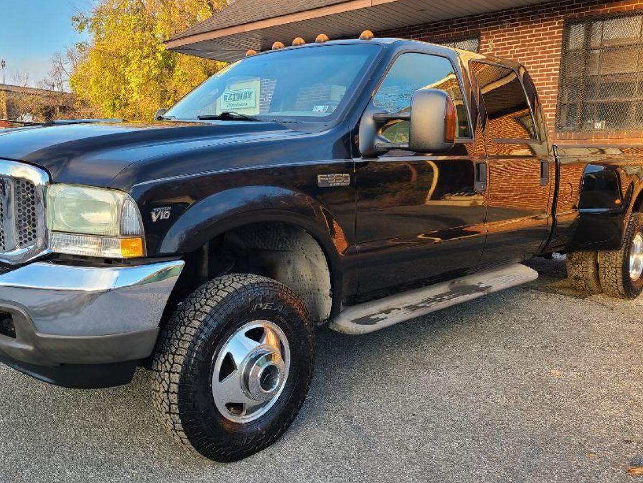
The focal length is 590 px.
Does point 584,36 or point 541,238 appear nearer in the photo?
point 541,238

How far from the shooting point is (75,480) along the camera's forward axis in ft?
7.71

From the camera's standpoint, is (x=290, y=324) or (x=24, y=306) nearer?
(x=24, y=306)

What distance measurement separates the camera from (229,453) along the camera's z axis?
2.49 metres

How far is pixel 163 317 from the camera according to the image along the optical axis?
2.52 meters

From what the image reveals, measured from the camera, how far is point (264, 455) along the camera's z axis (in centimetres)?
261

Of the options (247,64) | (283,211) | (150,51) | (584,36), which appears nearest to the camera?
(283,211)

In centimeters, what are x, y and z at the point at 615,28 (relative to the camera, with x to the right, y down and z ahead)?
(401, -290, 818)

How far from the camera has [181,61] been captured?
58.7 feet

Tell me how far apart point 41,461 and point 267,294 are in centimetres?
121

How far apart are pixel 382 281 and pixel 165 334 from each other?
54.0 inches

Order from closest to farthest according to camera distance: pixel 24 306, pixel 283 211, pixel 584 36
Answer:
pixel 24 306
pixel 283 211
pixel 584 36

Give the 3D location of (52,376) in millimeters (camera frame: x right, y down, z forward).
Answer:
(-1032, 516, 2207)

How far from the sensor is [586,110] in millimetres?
8610

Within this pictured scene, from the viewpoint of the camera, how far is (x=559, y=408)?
10.4 feet

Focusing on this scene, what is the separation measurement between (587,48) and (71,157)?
322 inches

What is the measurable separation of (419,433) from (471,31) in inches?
321

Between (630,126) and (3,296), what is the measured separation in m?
8.31

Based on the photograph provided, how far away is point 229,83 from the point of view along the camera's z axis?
3849 mm

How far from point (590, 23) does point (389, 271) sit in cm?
690

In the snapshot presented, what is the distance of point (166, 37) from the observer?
726 inches

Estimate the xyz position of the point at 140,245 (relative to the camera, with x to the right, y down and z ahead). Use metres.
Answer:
(-0.68, 0.02, 2.17)

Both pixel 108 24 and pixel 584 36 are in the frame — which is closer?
pixel 584 36
